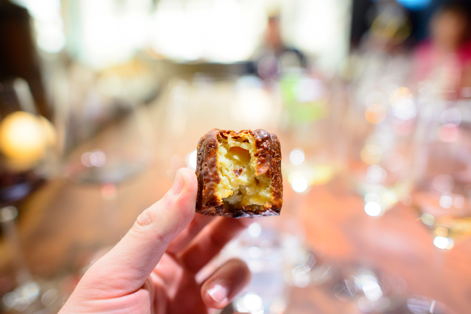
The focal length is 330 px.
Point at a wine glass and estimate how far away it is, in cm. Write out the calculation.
Pixel: (106, 123)
Edge pixels: (99, 183), (113, 68)
Size in pixels = sqrt((113 - 99)^2 + (183 - 68)^2) = 116 px
Actual size: about 10.7 cm
Distance from the camera = focal length * actual size / size in pixels = 330 * 10.7 / 116 = 30.4 cm
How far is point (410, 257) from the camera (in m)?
0.268
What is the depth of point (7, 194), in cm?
27.5
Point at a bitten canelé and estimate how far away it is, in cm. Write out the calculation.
Pixel: (239, 174)
Edge pixels: (221, 130), (256, 215)
Size in pixels = sqrt((256 - 221)^2 + (215 - 130)^2) = 92 px
Actual size: about 4.8 cm
Distance from the camera = focal length * actual size / size in pixels = 330 * 4.8 / 92 = 17.2 cm
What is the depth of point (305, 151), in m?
0.313
